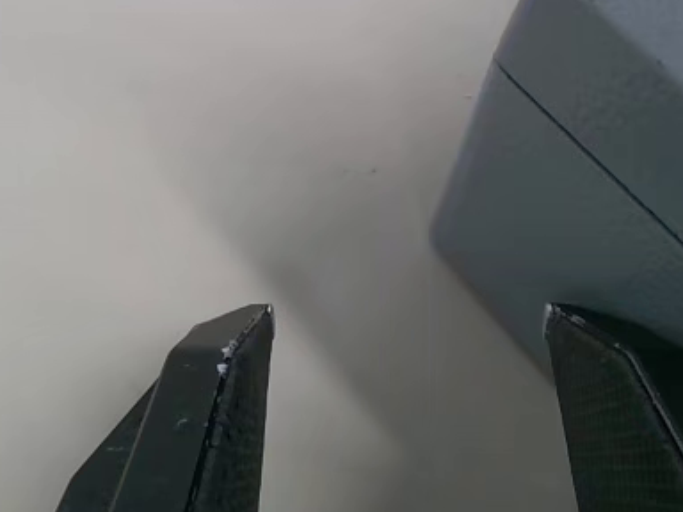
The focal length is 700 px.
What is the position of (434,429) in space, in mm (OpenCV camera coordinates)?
(15, 27, 109)

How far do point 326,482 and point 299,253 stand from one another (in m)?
0.041

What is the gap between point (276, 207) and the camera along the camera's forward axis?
0.130m

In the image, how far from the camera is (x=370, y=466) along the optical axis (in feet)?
0.343

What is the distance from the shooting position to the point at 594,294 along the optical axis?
0.314 ft

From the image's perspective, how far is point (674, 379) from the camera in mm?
68

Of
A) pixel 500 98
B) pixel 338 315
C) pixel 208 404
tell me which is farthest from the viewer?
pixel 338 315

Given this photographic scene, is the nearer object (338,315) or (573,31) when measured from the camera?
(573,31)

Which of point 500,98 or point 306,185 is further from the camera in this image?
point 306,185

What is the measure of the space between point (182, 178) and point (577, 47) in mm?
78

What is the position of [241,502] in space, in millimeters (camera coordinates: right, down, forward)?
(-11, 26, 72)

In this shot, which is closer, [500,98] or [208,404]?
[208,404]

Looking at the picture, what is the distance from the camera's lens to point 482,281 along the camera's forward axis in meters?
0.117

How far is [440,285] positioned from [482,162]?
3.0cm

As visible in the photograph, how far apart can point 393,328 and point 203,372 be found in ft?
0.174

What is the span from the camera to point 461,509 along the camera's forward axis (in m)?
0.102

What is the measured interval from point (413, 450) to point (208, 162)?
0.067m

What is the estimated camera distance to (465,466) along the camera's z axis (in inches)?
4.16

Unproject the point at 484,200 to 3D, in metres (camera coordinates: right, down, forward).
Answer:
(0.022, -0.008, 0.105)

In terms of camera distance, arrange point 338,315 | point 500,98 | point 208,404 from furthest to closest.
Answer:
point 338,315 → point 500,98 → point 208,404

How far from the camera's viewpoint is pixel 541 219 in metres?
0.097

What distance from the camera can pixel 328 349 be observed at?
0.379ft
